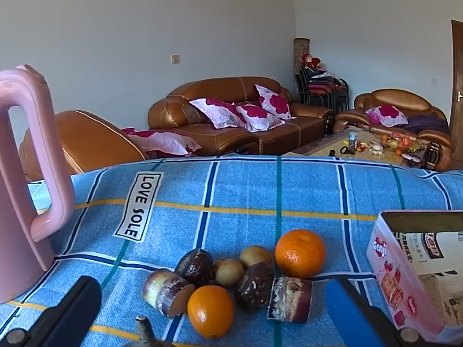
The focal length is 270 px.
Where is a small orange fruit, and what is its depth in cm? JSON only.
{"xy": [211, 306], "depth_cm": 18.0}
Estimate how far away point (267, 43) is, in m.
3.317
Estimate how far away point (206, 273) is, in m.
0.218
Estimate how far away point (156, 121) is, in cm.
234.0
